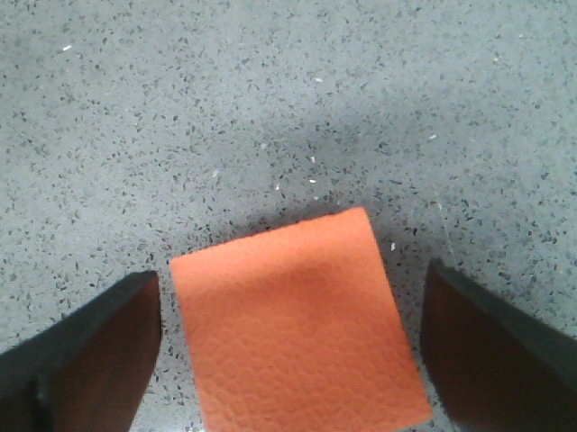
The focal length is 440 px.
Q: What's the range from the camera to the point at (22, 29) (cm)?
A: It's about 21.3 centimeters away.
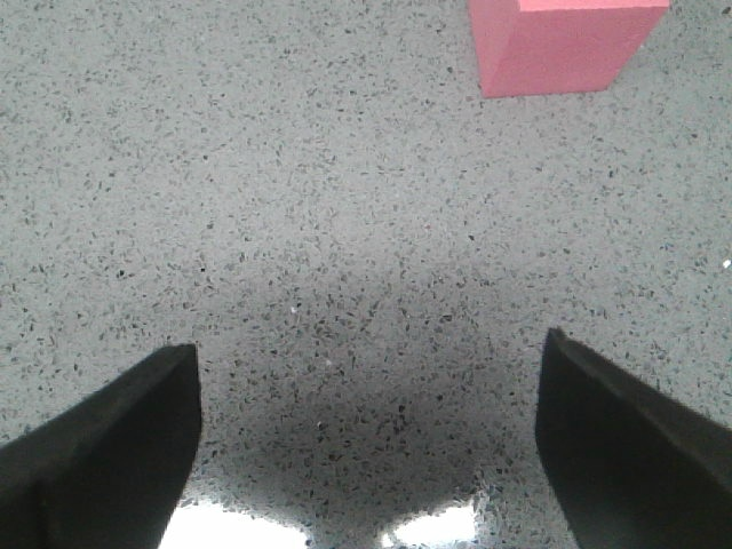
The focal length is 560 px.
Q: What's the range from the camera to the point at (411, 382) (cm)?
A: It's about 22.3 centimeters away.
